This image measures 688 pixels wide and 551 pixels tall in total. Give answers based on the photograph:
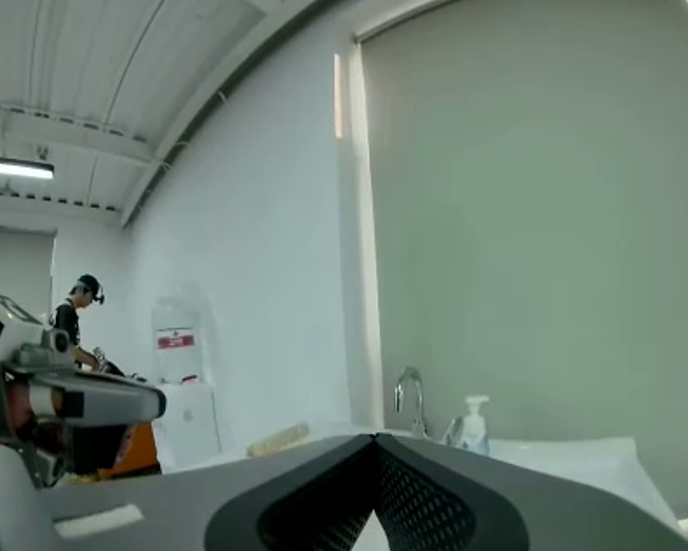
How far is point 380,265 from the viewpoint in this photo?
0.92 m

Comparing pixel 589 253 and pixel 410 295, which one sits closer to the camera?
pixel 589 253

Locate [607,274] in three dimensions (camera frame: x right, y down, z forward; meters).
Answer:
(0.671, -0.024, 0.487)

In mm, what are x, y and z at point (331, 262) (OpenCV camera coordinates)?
(-39, -42, 843)

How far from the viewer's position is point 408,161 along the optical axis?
2.958 feet

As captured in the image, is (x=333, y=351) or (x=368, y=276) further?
(x=368, y=276)

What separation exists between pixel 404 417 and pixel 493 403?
302 millimetres

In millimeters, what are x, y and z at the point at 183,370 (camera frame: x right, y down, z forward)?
(-881, 487, 1283)

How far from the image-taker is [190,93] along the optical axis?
1.68 metres

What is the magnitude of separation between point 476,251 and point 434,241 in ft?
0.46

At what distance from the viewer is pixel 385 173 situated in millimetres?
957

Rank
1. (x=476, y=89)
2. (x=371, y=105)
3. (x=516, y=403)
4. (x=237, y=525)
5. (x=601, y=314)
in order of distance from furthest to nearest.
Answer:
(x=371, y=105), (x=476, y=89), (x=516, y=403), (x=601, y=314), (x=237, y=525)

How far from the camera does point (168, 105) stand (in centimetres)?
178.3

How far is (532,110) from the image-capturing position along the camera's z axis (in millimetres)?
643

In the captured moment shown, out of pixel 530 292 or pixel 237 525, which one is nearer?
pixel 237 525

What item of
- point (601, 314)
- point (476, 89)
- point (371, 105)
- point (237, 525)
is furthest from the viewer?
point (371, 105)

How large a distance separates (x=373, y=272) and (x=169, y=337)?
1128mm

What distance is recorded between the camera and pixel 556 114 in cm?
59.5

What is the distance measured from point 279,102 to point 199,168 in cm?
87.1

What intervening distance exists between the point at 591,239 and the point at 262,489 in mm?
831

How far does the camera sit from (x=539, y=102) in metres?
0.63

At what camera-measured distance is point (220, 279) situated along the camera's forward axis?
1.31m

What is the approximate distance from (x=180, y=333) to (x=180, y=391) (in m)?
0.30
